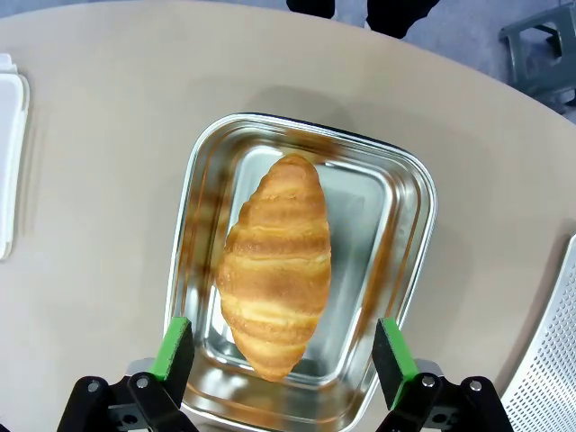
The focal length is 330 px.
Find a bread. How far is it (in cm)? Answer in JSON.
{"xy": [273, 279], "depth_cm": 17.2}
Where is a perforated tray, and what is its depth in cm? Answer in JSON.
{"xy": [538, 400], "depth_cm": 22.5}
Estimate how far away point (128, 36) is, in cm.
19.7
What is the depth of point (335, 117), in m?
0.199
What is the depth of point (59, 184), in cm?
22.3
